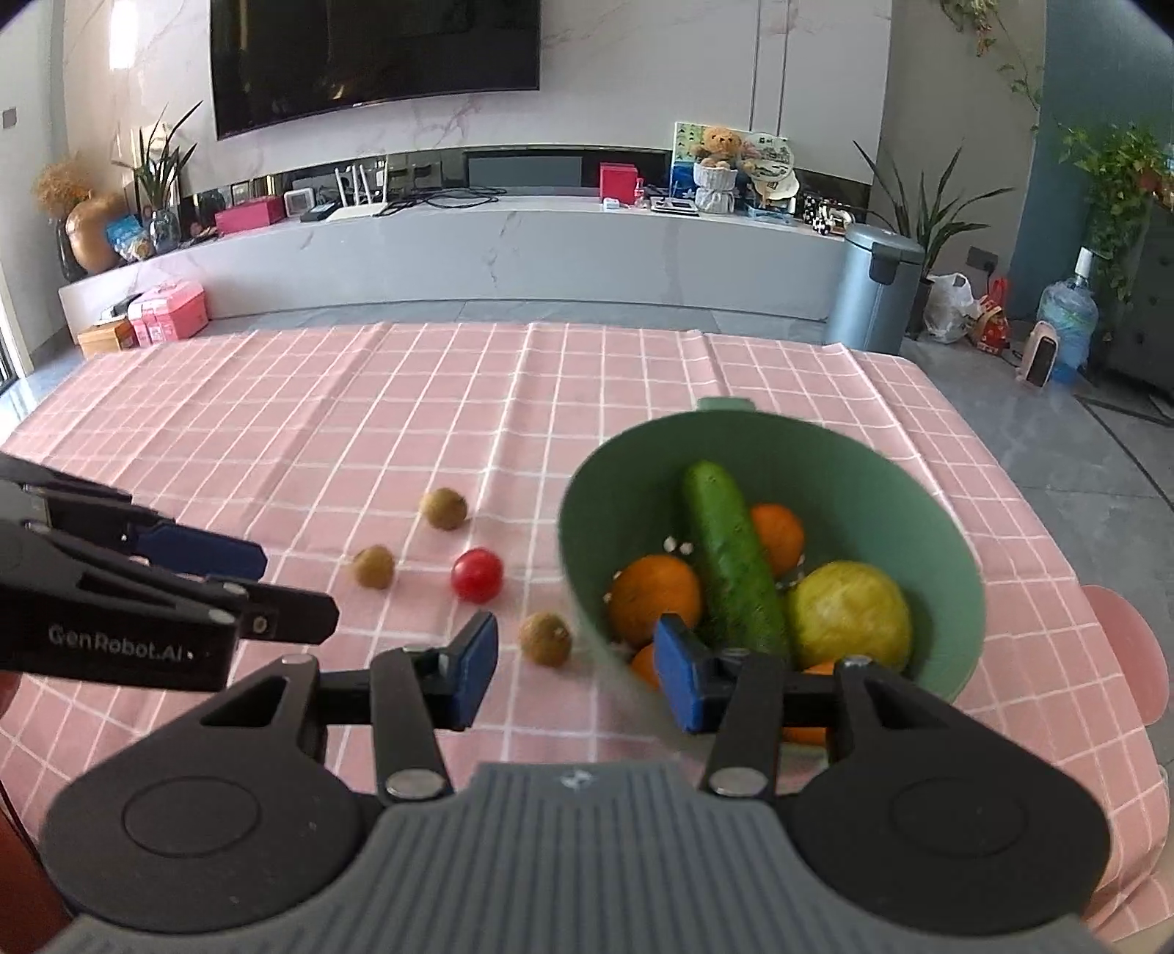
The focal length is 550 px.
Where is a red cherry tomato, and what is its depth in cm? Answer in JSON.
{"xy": [478, 577], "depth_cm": 27.2}
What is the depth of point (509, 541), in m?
0.317
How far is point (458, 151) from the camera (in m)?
1.566
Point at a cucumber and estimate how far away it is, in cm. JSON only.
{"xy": [729, 566], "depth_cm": 23.9}
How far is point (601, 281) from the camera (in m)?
1.603
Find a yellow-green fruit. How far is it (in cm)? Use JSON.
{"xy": [852, 614], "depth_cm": 21.0}
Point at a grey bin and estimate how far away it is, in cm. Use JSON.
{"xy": [875, 285], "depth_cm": 122.6}
